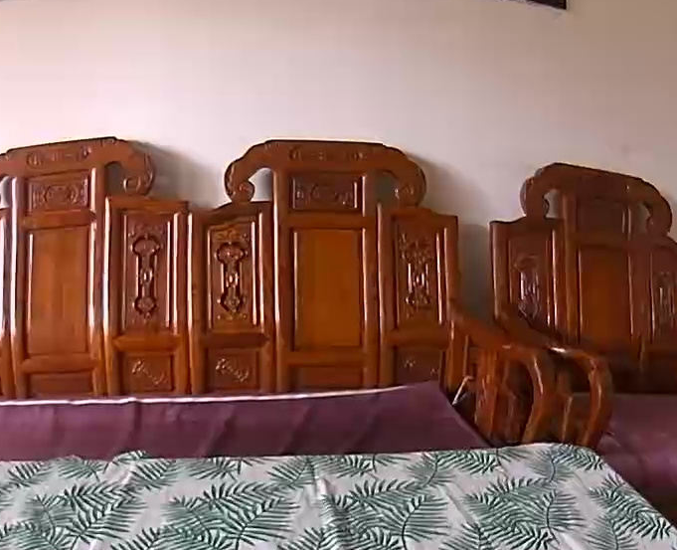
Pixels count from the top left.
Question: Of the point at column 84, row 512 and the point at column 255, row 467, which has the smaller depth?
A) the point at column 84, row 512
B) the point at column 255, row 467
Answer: A

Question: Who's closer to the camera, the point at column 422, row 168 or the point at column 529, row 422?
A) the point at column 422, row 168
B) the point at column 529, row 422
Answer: B

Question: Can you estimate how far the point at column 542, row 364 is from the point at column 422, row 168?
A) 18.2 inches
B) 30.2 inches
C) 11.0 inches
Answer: B

